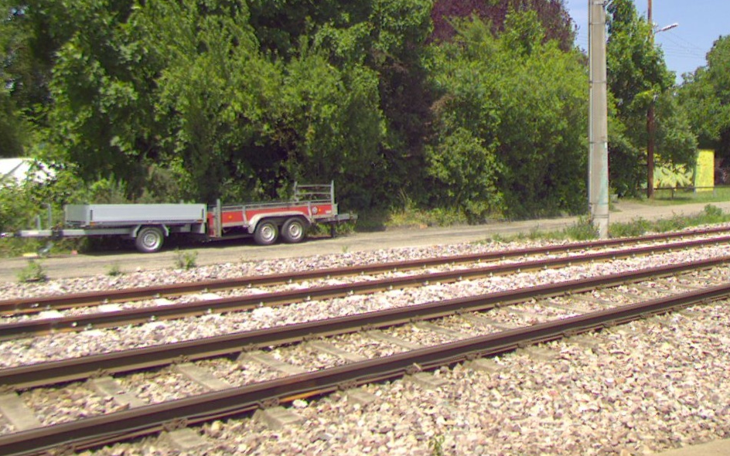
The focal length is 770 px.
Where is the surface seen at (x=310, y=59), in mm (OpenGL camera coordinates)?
(-1319, 3949, -18624)

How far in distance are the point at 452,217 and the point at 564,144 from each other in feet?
19.1

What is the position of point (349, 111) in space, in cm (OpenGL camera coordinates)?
(-37, 286, -1959)

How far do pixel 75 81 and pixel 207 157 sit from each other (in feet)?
10.5

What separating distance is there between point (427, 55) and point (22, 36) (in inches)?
560

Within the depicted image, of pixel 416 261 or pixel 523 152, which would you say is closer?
pixel 416 261

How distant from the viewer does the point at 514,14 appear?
27123 millimetres

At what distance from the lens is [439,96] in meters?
23.6

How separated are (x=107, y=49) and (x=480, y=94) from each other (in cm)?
1090

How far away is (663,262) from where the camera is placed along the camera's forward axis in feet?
41.7

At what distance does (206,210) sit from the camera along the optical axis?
52.9ft

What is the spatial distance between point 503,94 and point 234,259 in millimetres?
11871

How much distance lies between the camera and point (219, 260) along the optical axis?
46.3ft

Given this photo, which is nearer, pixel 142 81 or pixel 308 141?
pixel 308 141

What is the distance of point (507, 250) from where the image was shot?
1404cm

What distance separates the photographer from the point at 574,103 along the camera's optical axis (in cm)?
2630

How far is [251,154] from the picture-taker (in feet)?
70.3

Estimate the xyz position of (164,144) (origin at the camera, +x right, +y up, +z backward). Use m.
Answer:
(-4.60, 1.88, -18.03)

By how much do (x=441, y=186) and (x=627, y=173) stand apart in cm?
1209

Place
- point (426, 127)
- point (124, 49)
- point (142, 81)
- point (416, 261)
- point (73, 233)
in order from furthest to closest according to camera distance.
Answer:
point (426, 127) > point (142, 81) > point (124, 49) > point (73, 233) > point (416, 261)

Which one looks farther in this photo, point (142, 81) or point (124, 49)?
point (142, 81)

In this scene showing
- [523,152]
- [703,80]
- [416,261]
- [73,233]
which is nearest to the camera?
[416,261]

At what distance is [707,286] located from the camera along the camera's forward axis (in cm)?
1025
